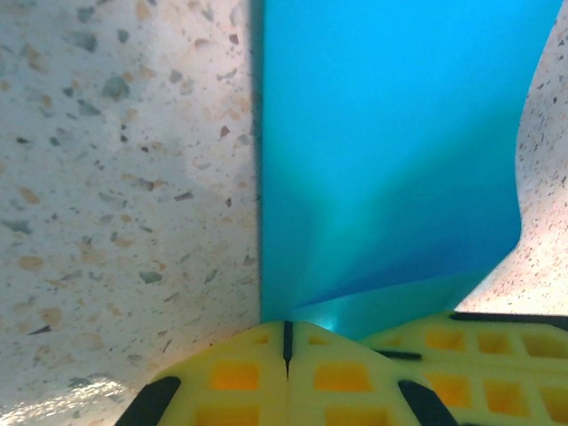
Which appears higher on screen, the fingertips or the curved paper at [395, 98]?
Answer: the curved paper at [395, 98]
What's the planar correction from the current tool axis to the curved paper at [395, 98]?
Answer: 25 millimeters to the right, then 60 millimeters up
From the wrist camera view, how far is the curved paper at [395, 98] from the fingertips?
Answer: 67 millimeters
